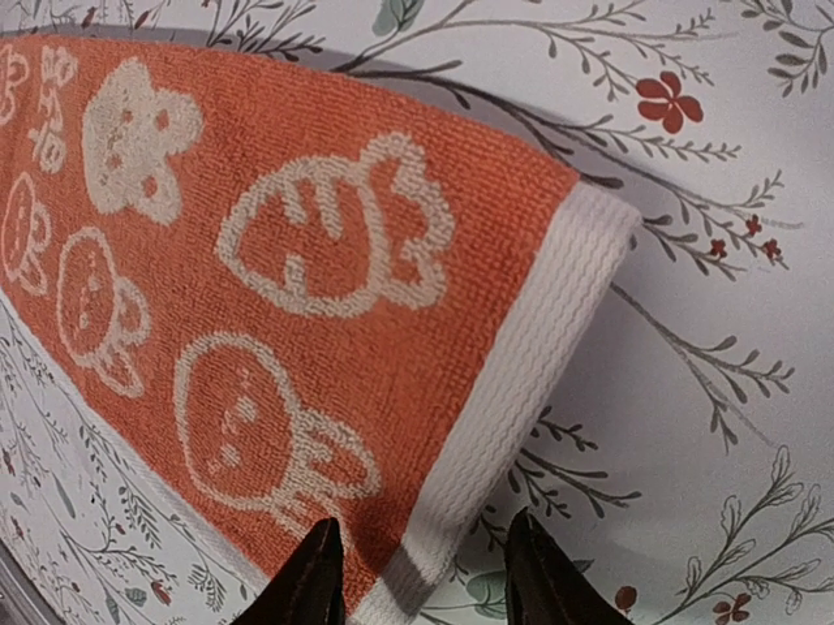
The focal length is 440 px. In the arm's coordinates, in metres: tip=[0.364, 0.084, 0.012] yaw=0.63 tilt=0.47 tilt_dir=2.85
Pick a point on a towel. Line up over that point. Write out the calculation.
Towel: pixel (319, 289)
Where the gripper would land: (424, 536)
Offset right in the image ≈ -0.021 m
Offset up in the image ≈ 0.058 m
Image right, in the arm's axes = (cos(yaw), sin(yaw)) = (cos(0.63), sin(0.63)) = (0.808, 0.589)
Image up, in the arm's axes = (-sin(yaw), cos(yaw)) = (-0.589, 0.808)
Move = offset right * image right + offset up * image up = -0.021 * (0.808, 0.589) + 0.058 * (-0.589, 0.808) = (-0.051, 0.034) m
Goal = tip + move = (0.364, 0.084) + (-0.051, 0.034) = (0.313, 0.118) m
Distance to move = sqrt((-0.051)^2 + 0.034^2) = 0.061 m
Lined up before the move (within 0.02 m)? 0.061 >= 0.02, so no
